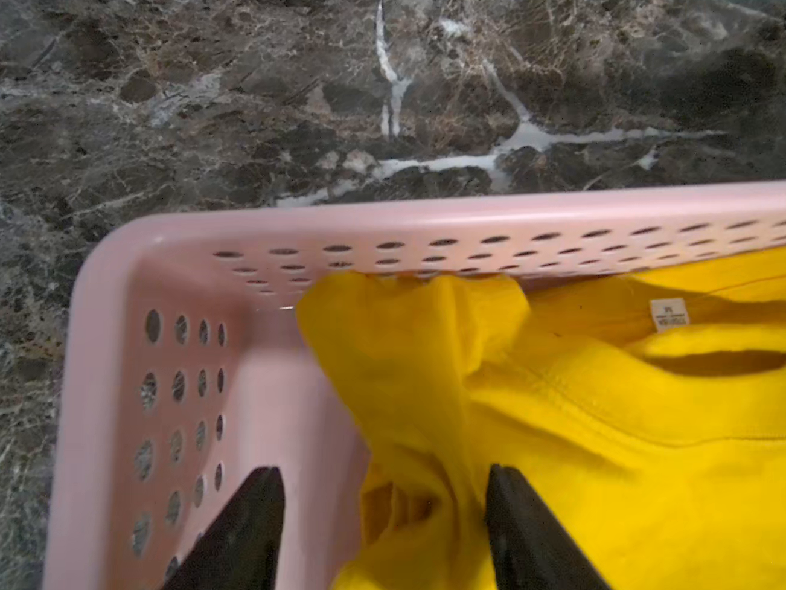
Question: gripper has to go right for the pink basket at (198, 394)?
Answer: no

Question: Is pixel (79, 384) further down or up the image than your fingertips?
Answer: Pixel (79, 384) is further up in the image.

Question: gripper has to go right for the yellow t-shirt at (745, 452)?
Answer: yes

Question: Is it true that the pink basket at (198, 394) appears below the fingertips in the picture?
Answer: No.

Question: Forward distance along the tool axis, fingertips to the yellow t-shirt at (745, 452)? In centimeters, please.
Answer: I'd say 3.1 centimeters.

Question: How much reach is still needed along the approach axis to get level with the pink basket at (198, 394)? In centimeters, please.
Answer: The pink basket at (198, 394): 3.0 centimeters.

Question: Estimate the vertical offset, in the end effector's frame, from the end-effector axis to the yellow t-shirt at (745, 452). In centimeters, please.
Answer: Move the gripper 2.9 centimeters down.

